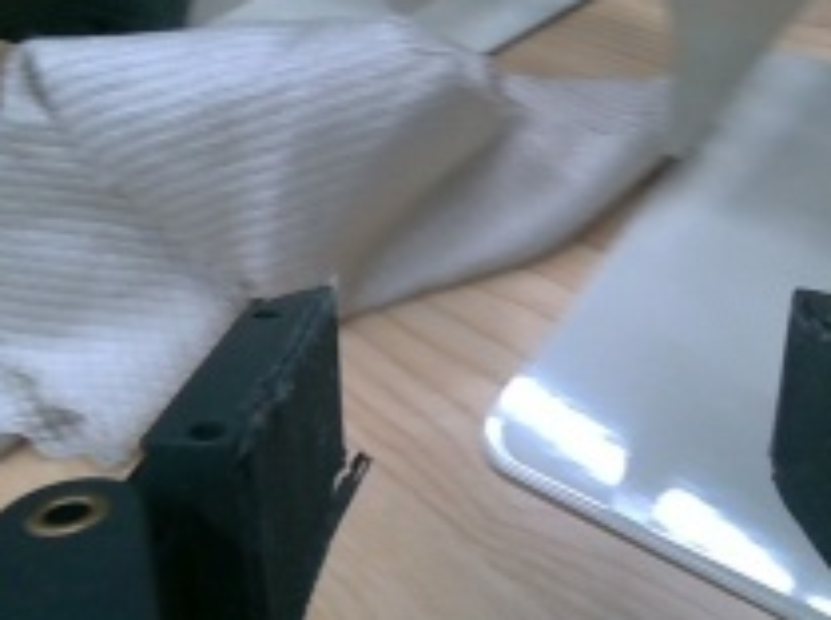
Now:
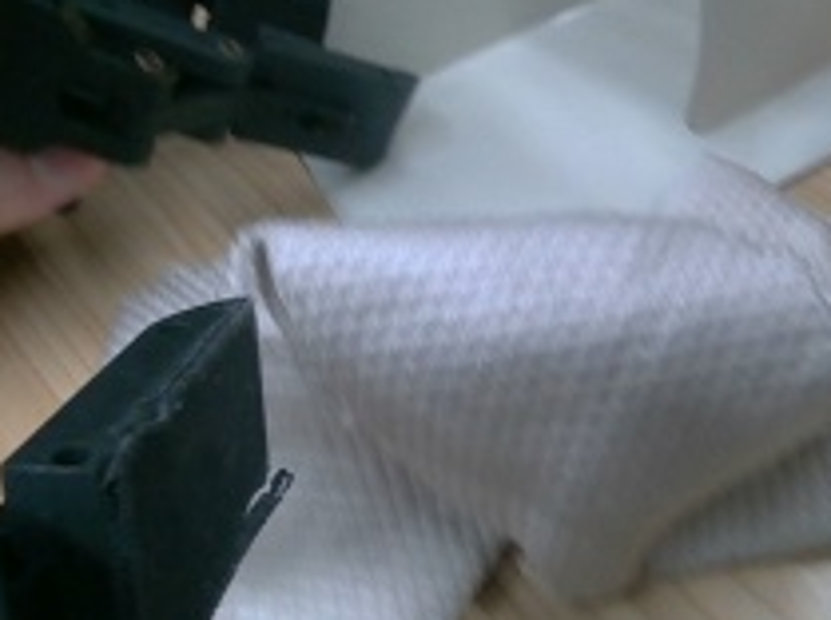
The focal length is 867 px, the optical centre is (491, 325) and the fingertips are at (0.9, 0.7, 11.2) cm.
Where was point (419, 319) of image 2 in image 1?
[143, 93]
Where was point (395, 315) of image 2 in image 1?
[126, 92]
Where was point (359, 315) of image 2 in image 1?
[102, 94]
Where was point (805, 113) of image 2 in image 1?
[500, 8]
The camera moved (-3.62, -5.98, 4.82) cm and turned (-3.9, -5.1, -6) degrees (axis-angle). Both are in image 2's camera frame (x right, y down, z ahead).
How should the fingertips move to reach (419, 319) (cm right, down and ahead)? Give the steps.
In image 1: (143, 93)
Lens distortion: small
Corrected for the turn = (143, 93) rotated by (3.9, 5.1, 6) degrees = (252, 5)
Disparity in y = 5 - 319 = -314 px
Pixels from centre = 5 - 325 = -320 px
Depth = (focal length * move down - pixels from centre * move ahead) / disparity = (867 * (-5.98) - (-320) * 4.82) / (-314) = (-5184.66 - (-1542.4)) / (-314) = -3642.26 / (-314) = 11.6 cm
Right of the camera = (x - centre x) * depth / focal length = (419 - 491) * 11.6 / 867 = -1.0 cm
Down from the camera = (y - centre y) * depth / focal length = (319 - 325) * 11.6 / 867 = -0.1 cm
Offset = (right, down, depth) - fingertips = (-1.0, -0.1, 11.6) - (0.9, 0.7, 11.2) = (-1.9, -0.8, 0.4) cm
Between the fingers? maybe
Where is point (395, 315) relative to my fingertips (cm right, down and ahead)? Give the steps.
In image 1: (126, 92)
Lens distortion: small
Corrected for the turn = (126, 92) rotated by (3.9, 5.1, 6) degrees = (236, 3)
Disparity in y = 3 - 315 = -312 px
Pixels from centre = 3 - 325 = -322 px
Depth = (focal length * move down - pixels from centre * move ahead) / disparity = (867 * (-5.98) - (-322) * 4.82) / (-312) = (-5184.66 - (-1552.04)) / (-312) = -3632.62 / (-312) = 11.6 cm
Right of the camera = (x - centre x) * depth / focal length = (395 - 491) * 11.6 / 867 = -1.3 cm
Down from the camera = (y - centre y) * depth / focal length = (315 - 325) * 11.6 / 867 = -0.1 cm
Offset = (right, down, depth) - fingertips = (-1.3, -0.1, 11.6) - (0.9, 0.7, 11.2) = (-2.2, -0.8, 0.4) cm
Between the fingers? maybe
